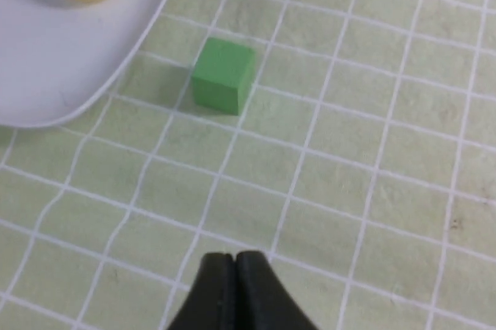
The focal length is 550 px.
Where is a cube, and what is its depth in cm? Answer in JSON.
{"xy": [223, 75], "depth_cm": 36.6}
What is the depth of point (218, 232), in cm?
35.1
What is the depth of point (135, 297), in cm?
33.4
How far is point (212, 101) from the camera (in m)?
0.39
